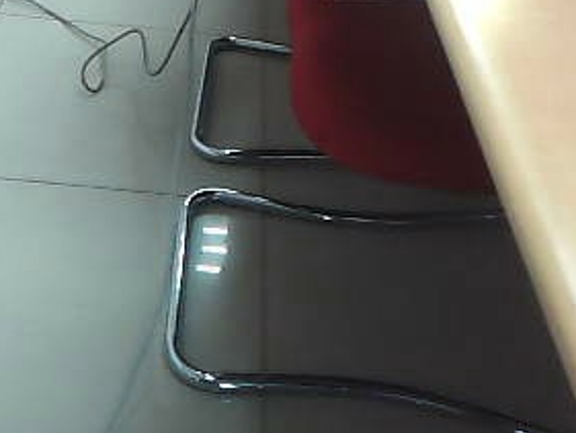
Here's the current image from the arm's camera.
Query: Pick the nearer of pixel <318, 243> and pixel <507, 171>.
Result: Pixel <507, 171>.
Query: Under 2.9 ft from the camera, pixel <31, 241>?
Result: No.
Query: How far from the camera would you say pixel <195, 245> is? [feet]
Result: 4.9 ft.
